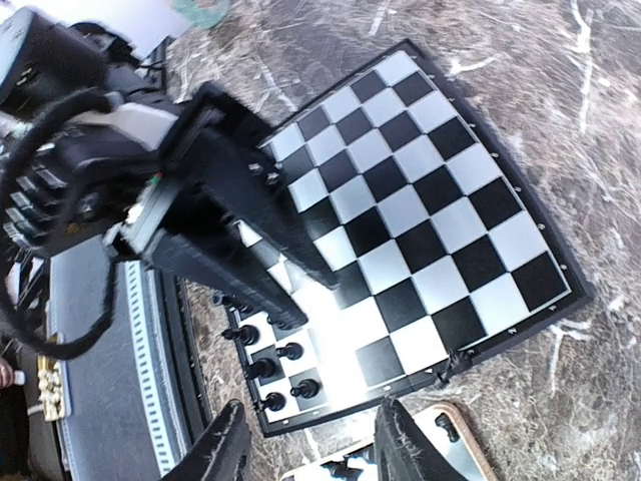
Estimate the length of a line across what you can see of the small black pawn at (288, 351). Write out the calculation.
Real size: about 2.1 cm
Edge pixels: (276, 351), (302, 351)
Size in pixels = 302 - 276 = 26 px
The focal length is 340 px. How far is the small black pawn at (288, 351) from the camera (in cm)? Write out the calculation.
Depth = focal length * real size / size in pixels = 340 * 2.1 / 26 = 27.5 cm
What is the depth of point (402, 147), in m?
0.265
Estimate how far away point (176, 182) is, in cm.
14.0
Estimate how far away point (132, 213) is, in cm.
14.6
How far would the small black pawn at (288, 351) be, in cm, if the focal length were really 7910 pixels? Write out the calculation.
Depth = focal length * real size / size in pixels = 7910 * 2.1 / 26 = 638.9 cm
